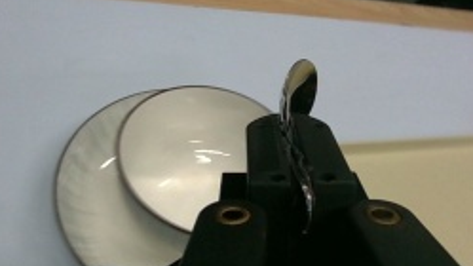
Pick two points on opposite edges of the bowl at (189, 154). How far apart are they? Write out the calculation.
Actual size ≈ 9.4 cm
Edge pixels: (136, 196), (234, 92)
Apparent size = √((234 − 136)² + (196 − 92)²) = 143 px
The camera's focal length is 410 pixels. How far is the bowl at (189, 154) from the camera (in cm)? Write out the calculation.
Depth = focal length × actual size / apparent size = 410 × 9.4 / 143 = 27.0 cm
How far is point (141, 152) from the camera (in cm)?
25.8
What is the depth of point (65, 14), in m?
0.399
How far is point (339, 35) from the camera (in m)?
0.520
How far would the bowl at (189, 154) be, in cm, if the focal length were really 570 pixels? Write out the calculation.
Depth = focal length × actual size / apparent size = 570 × 9.4 / 143 = 37.5 cm
